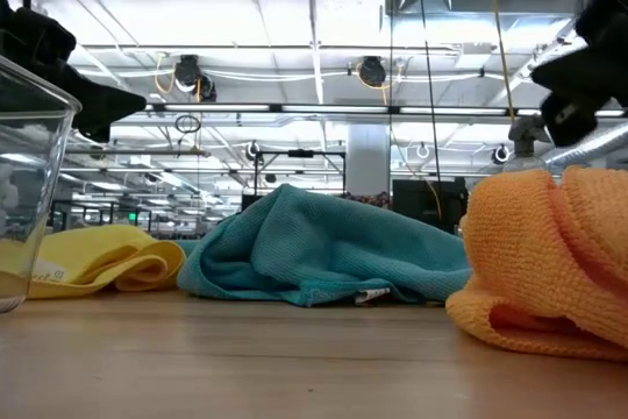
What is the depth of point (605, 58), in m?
0.322
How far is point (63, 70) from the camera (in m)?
0.367
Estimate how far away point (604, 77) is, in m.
0.311
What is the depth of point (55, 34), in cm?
39.1
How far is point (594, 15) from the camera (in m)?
0.364
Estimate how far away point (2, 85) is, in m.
0.306
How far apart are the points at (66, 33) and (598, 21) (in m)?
0.542
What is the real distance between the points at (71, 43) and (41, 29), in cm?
4.6
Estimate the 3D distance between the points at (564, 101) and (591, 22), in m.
0.079
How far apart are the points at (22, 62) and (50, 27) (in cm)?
4.7
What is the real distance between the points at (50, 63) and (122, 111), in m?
0.095
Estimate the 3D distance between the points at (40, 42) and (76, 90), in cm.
5.7
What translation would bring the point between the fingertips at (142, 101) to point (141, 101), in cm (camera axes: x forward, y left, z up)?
-0.5, -0.1, -0.1
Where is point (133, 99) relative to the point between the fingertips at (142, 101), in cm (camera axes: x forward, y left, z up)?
-0.7, 0.6, 0.0
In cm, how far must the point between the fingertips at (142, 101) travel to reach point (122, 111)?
2.2
